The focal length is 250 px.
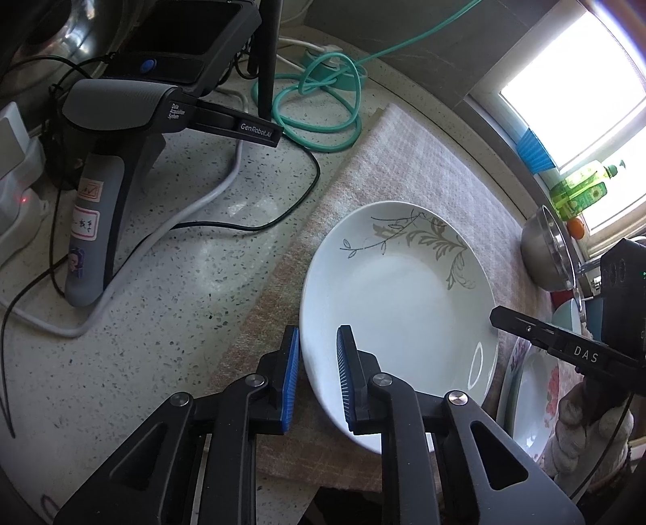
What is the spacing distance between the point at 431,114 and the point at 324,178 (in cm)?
35.6

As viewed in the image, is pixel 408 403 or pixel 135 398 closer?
pixel 408 403

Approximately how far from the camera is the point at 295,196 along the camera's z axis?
8.48 inches

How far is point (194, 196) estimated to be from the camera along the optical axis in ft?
0.591

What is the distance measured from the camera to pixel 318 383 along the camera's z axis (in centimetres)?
11.3

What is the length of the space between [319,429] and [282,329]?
0.070 m

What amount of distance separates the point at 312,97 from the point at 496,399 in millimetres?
436

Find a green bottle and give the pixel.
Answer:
(581,190)

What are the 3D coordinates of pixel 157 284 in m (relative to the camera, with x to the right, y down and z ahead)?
(-0.114, 0.012, 0.148)

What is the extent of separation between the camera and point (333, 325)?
149mm

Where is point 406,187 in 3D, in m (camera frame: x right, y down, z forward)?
(0.088, -0.080, 0.228)

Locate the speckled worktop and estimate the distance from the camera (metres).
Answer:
[161, 303], 0.146 metres

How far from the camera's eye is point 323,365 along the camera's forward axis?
0.411 ft

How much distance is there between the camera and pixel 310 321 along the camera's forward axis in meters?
0.126

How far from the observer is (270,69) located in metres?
0.186

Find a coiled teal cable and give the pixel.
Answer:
(318, 109)

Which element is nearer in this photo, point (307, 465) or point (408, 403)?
point (408, 403)

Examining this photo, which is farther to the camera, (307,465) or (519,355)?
(519,355)

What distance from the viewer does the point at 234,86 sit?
240 millimetres

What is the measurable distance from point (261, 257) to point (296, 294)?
50mm
